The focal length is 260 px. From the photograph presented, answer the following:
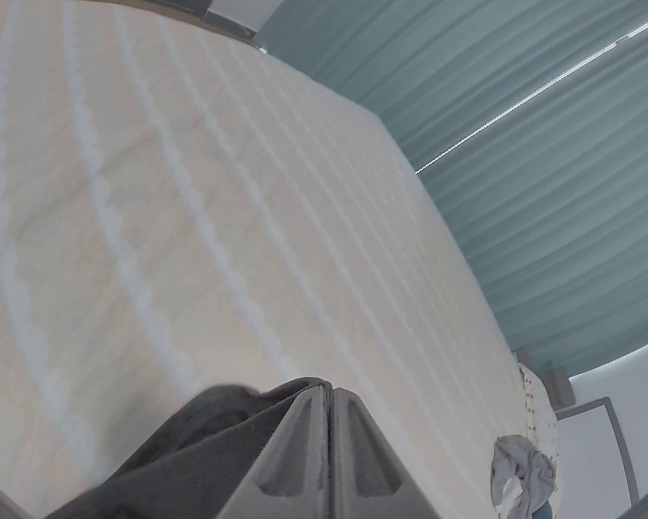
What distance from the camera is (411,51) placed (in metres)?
1.204

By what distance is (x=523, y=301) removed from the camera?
1331mm

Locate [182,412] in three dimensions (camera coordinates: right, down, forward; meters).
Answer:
(-0.090, 0.097, 0.139)

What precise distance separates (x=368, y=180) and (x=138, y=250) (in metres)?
0.505

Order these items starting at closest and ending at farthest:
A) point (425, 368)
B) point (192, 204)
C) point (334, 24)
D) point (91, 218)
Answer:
1. point (91, 218)
2. point (192, 204)
3. point (425, 368)
4. point (334, 24)

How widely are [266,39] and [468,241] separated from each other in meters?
2.029

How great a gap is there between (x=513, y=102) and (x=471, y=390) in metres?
1.395

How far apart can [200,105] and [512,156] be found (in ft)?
4.845

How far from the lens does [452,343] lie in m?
0.529

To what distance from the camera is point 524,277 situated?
4.230 feet

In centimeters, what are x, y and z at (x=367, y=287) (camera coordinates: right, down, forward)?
(6.1, 3.9, 36.6)

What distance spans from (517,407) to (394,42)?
1941mm

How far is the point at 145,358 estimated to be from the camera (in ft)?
0.467

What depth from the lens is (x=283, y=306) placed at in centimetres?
24.5

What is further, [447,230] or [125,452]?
[447,230]

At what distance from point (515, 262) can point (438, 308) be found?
1129mm

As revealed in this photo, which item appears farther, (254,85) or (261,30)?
(261,30)

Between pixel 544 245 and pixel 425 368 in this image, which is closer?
pixel 425 368

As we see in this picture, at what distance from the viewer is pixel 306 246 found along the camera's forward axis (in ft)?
1.014

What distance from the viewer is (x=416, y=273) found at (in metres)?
0.539

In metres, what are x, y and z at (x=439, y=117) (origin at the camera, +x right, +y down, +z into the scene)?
(0.638, -0.784, 1.271)

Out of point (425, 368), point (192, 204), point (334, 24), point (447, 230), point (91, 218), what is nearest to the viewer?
point (91, 218)

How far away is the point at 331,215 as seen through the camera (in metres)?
0.384
